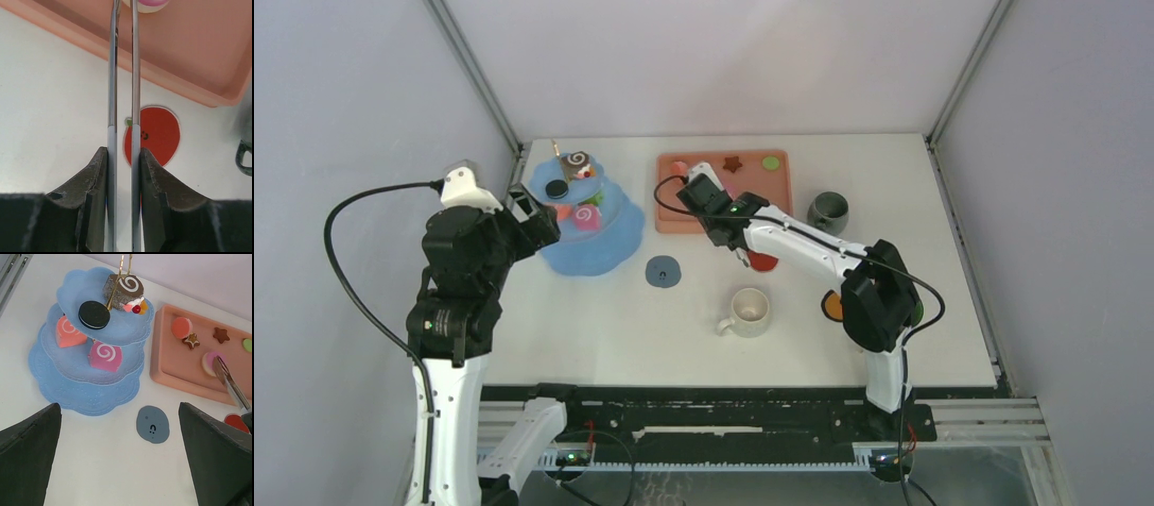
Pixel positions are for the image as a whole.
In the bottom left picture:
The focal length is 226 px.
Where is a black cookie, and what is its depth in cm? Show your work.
Pixel: (93, 314)
Endpoints: (79, 308), (108, 322)
Span in pixels = sqrt((108 - 79)^2 + (322 - 308)^2) = 32 px
Actual span ≈ 4.7 cm
Distance from the camera = focal length * actual span / span in pixels = 226 * 4.7 / 32 = 33.2 cm
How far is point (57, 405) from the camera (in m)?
0.142
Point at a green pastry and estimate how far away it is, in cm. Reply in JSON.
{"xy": [249, 345], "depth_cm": 68.0}
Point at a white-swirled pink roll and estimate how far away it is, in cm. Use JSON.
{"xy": [105, 355], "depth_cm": 40.0}
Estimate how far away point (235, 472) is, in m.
0.076
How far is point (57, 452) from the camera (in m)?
0.450
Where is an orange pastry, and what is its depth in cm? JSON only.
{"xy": [182, 327], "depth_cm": 59.9}
